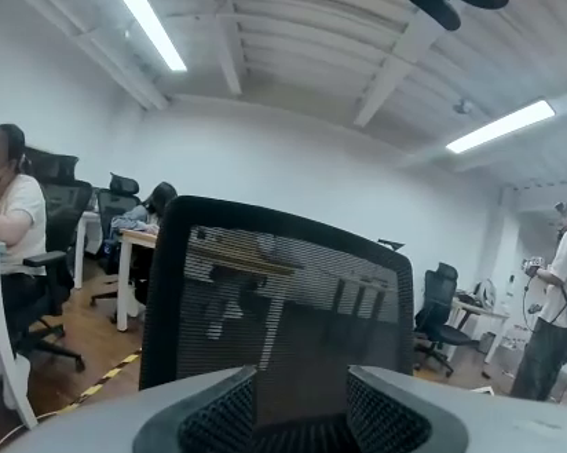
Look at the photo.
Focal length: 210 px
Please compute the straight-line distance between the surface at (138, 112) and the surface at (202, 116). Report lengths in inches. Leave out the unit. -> 43.0
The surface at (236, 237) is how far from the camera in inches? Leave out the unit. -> 11.8
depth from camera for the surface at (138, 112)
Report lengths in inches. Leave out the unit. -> 106.9
